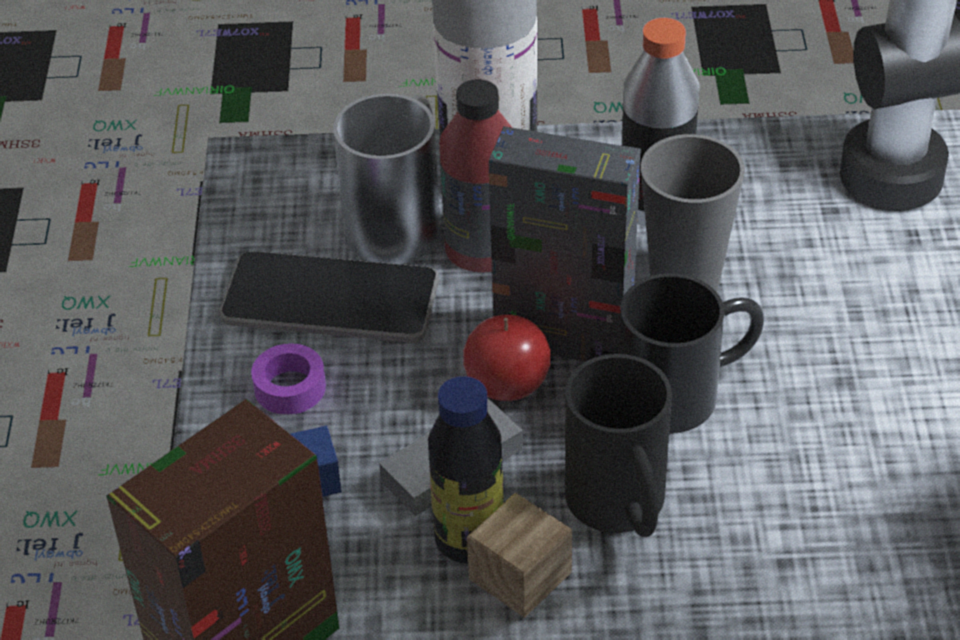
For this image, determine the depth of the bottle near (463, 465). [centimetres]
Answer: 118
How far does the box near (228, 536) lie from the point of view of this shot, in centimetres?
Answer: 108
depth check: pixel (247, 566) vs the mug near (684, 321), which is farther
Answer: mug near (684, 321)
